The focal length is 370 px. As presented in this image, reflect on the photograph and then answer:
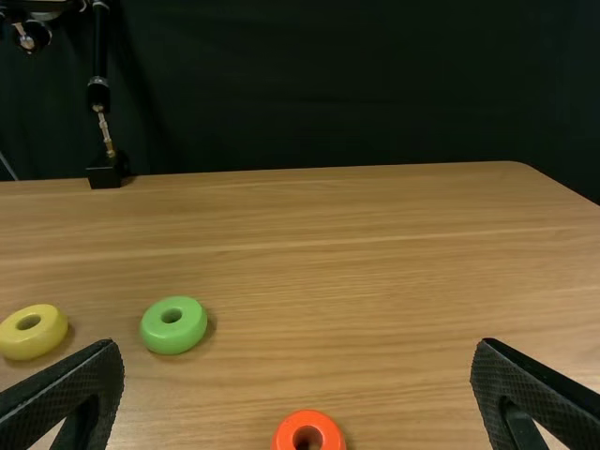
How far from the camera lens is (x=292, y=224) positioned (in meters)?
0.459

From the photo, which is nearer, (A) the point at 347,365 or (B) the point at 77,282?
(A) the point at 347,365

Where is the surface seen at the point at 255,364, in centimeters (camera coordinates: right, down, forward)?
(-3.0, 10.6, 27.9)

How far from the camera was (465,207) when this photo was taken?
1.625 feet

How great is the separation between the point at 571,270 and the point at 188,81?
62.1 centimetres

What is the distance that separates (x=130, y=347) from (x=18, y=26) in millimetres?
425

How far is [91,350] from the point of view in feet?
0.275

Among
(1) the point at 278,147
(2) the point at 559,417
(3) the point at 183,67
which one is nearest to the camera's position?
(2) the point at 559,417

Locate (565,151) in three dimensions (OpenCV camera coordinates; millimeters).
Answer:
(536, -149, 710)

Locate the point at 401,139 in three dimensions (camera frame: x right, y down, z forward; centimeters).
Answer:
(20.5, -16.7, 69.3)

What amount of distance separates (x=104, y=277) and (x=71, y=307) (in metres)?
0.046

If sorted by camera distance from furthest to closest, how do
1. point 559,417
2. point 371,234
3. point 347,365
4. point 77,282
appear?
point 371,234
point 77,282
point 347,365
point 559,417

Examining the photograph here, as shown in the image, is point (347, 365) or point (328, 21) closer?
point (347, 365)

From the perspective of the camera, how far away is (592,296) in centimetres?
33.9

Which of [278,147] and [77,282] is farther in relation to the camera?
[278,147]

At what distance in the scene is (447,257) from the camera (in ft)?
1.302

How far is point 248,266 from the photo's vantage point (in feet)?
1.262

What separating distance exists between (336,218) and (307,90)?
0.294m

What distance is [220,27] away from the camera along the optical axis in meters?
0.600

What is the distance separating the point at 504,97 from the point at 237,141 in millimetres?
498

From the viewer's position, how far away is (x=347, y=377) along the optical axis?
0.267m

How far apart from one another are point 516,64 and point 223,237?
0.592 metres

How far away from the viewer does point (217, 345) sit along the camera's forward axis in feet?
0.969
